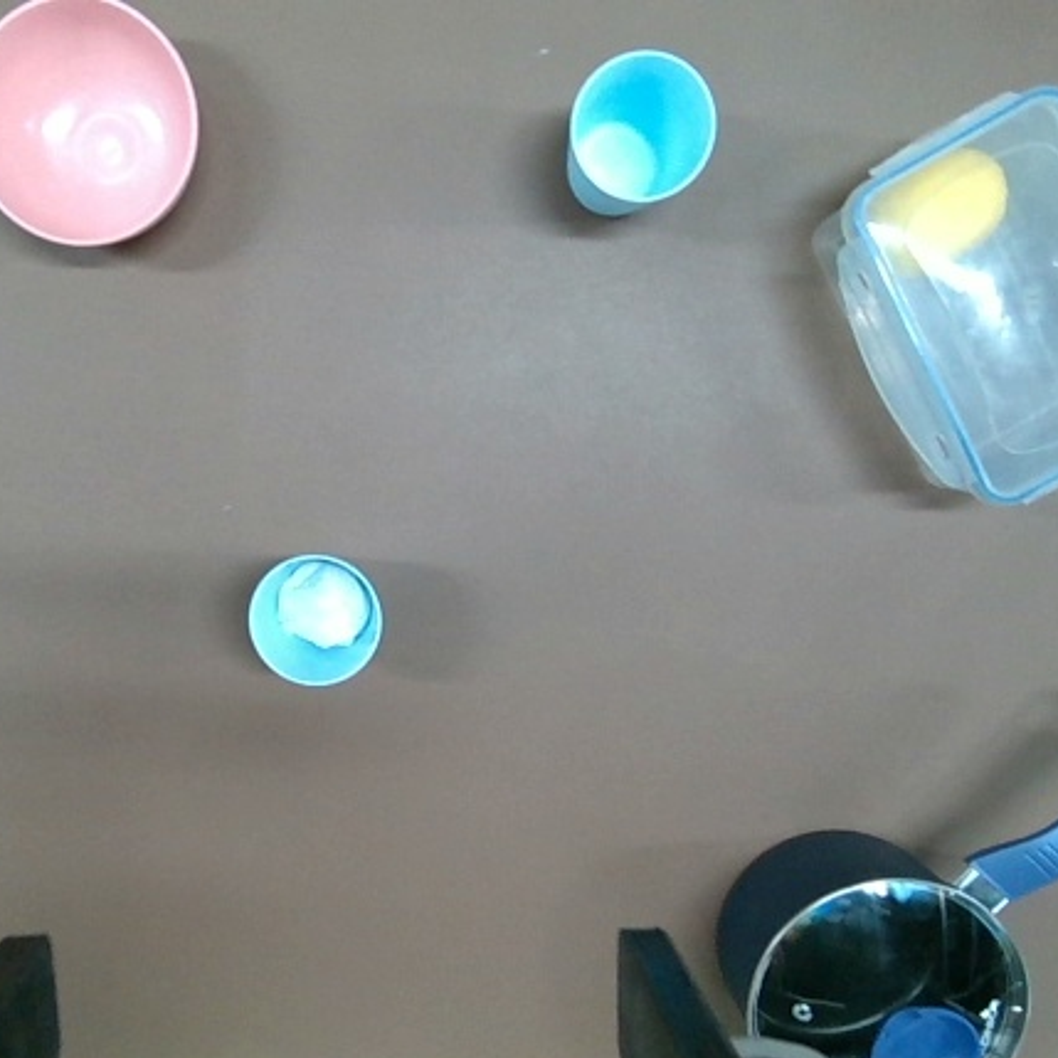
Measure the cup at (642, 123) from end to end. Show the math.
Physical size: about 8.9 cm
Opposite edges: (642, 50), (642, 205)
Size in pixels = 205 - 50 = 155 px
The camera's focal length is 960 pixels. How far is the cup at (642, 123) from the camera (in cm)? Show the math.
Distance from the camera = focal length * physical size / size in pixels = 960 * 8.9 / 155 = 55.1 cm
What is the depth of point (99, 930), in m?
0.676
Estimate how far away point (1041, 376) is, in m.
0.542
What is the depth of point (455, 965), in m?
0.675
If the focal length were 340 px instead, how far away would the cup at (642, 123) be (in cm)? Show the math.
Distance from the camera = focal length * physical size / size in pixels = 340 * 8.9 / 155 = 19.5 cm
